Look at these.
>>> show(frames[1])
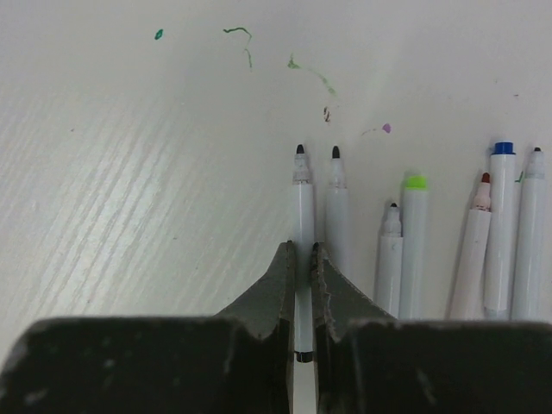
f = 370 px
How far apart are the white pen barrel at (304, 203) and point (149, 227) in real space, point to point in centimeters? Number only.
6.2
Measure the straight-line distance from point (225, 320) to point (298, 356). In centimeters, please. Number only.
12.7
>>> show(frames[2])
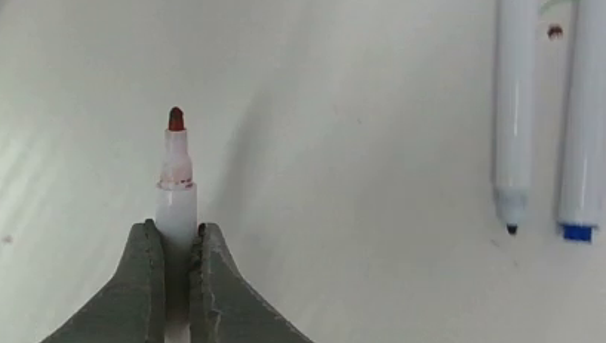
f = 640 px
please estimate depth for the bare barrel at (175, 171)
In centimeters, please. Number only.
12.9
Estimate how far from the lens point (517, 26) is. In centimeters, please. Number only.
19.1
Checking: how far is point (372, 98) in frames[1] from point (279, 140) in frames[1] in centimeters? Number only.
4.3
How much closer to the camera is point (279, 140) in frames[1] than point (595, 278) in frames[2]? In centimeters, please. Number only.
4.7
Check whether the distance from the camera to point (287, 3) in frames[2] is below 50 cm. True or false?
True.
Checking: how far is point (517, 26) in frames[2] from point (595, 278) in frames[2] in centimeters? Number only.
7.6
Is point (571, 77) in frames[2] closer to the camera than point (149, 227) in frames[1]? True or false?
False.
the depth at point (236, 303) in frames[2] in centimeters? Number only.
9.5
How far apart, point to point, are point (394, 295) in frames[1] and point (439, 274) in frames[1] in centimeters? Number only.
2.4
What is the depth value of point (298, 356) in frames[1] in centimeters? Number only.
15.2
